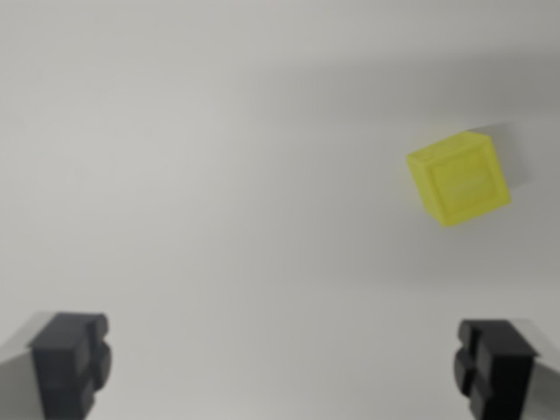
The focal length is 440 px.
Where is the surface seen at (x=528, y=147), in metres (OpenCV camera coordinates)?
(0.205, -0.054, 0.380)

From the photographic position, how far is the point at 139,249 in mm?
417

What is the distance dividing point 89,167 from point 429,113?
0.301m

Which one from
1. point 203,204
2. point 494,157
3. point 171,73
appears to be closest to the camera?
point 494,157

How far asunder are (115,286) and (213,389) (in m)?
0.144

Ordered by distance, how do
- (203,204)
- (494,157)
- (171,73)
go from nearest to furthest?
(494,157), (171,73), (203,204)

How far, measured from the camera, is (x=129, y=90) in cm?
38.2

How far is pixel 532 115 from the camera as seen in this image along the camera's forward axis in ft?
1.226

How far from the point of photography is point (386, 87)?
0.374 m

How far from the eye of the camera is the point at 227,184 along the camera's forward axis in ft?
1.312

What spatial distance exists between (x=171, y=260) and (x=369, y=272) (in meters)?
0.187

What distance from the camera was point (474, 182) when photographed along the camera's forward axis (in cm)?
34.6

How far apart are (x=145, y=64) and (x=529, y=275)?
390 mm

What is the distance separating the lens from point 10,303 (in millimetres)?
434

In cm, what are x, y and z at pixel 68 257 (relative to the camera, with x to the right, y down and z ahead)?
(-20.6, 4.4, 42.1)

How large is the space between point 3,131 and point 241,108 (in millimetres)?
214

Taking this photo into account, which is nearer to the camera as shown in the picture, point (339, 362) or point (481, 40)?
point (481, 40)

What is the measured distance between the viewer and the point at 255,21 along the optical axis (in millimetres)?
365

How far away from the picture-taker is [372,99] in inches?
14.82

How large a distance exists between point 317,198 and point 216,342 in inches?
6.91

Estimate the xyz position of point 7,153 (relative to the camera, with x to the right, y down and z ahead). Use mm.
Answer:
(-250, -52, 399)

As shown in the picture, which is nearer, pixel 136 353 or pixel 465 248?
pixel 465 248

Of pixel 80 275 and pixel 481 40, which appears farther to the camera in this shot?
pixel 80 275
